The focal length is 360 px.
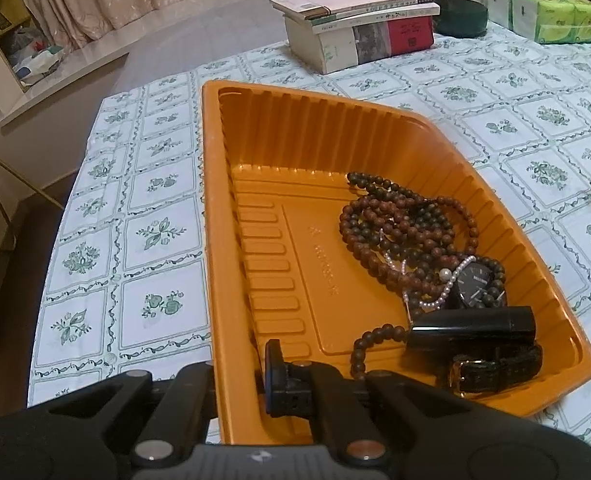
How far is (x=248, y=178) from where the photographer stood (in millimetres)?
278

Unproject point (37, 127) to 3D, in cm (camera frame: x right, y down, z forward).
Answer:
(-107.9, -50.0, 119.4)

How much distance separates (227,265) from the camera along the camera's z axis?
13.6cm

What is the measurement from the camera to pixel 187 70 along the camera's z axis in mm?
653

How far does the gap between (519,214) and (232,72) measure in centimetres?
51.4

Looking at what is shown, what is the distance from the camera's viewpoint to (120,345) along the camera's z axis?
265 mm

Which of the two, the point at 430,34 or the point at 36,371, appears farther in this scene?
the point at 430,34

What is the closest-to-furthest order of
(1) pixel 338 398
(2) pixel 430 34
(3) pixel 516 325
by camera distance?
(1) pixel 338 398 < (3) pixel 516 325 < (2) pixel 430 34

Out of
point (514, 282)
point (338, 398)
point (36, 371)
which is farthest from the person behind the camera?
point (36, 371)

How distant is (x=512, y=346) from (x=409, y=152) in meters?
0.199

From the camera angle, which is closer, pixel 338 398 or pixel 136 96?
pixel 338 398

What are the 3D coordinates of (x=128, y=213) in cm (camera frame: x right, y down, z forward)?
(-18.4, -3.1, 37.1)

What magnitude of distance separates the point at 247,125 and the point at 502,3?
0.689 m

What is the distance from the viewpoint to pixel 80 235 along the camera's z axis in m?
0.363

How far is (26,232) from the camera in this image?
1.324m

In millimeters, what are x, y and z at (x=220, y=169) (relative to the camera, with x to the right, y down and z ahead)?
(-37, -35, 175)

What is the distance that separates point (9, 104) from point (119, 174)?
136.1 cm

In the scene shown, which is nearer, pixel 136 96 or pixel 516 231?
pixel 516 231

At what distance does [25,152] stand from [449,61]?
1609mm

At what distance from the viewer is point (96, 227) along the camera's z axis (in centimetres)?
36.8

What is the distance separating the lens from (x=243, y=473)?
0.051 meters

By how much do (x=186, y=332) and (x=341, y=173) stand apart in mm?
187

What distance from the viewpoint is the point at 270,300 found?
204mm
